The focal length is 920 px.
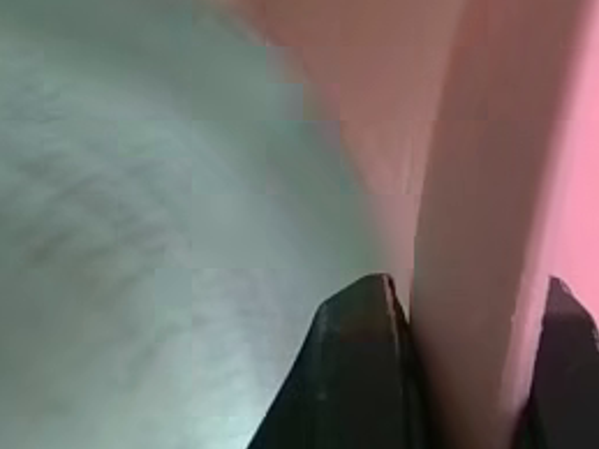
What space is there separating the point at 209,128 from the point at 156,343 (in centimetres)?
3.4

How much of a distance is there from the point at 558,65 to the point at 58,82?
0.246ft

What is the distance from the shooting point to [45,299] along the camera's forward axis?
0.13 meters

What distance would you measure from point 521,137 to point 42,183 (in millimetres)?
75

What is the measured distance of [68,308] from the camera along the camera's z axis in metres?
0.13

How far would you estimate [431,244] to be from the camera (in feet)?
0.25

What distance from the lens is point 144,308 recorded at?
0.14 metres

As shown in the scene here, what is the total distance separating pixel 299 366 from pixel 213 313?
7.7 centimetres

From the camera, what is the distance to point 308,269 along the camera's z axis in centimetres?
16.5

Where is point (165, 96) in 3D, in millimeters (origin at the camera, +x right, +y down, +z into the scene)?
(-19, -19, 134)

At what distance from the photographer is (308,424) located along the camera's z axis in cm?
6.9

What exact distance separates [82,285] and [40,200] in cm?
1.5

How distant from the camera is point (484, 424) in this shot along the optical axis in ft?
0.22

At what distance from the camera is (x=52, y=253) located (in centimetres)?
12.6

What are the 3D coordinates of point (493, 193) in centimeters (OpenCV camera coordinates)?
(1.5, -0.2, 6.9)

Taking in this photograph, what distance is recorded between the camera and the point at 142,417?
0.472 ft

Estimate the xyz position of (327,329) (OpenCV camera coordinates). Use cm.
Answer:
(0.2, 0.9, 7.6)
